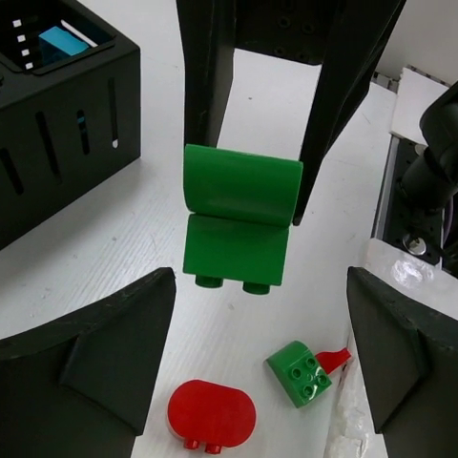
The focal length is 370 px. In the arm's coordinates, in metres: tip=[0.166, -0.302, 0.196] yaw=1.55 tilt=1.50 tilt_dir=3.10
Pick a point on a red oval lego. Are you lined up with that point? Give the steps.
Red oval lego: pixel (211, 414)
Where the gripper would land if lowered straight down: (258, 274)
Error right in the image ~ 0.003 m
Error up in the image ~ -0.028 m
Image right, in the arm's axes = (cos(yaw), sin(yaw)) = (cos(1.55), sin(1.55)) = (0.021, 1.000)
Image up, in the arm's axes = (-sin(yaw), cos(yaw)) = (-1.000, 0.021)
Move = error right * image right + error up * image up = 0.003 * (0.021, 1.000) + (-0.028) * (-1.000, 0.021) = (0.028, 0.002) m
New position = tip + move = (0.166, -0.302) + (0.028, 0.002) = (0.194, -0.300) m
Distance to move = sqrt(0.028**2 + 0.002**2) = 0.028 m
Lined up (within 0.02 m)? 0.028 >= 0.02, so no
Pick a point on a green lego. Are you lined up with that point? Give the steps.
Green lego: pixel (294, 364)
Where the gripper would land if lowered straight down: (258, 274)
Error right in the image ~ 0.069 m
Error up in the image ~ 0.014 m, after correcting for the viewing angle (in raw pixels, the point is below the landing spot)
Image right, in the arm's axes = (cos(yaw), sin(yaw)) = (cos(1.55), sin(1.55)) = (0.021, 1.000)
Image up, in the arm's axes = (-sin(yaw), cos(yaw)) = (-1.000, 0.021)
Move = error right * image right + error up * image up = 0.069 * (0.021, 1.000) + 0.014 * (-1.000, 0.021) = (-0.013, 0.069) m
New position = tip + move = (0.166, -0.302) + (-0.013, 0.069) = (0.153, -0.233) m
Distance to move = sqrt((-0.013)**2 + 0.069**2) = 0.070 m
Lined up (within 0.02 m)? 0.070 >= 0.02, so no
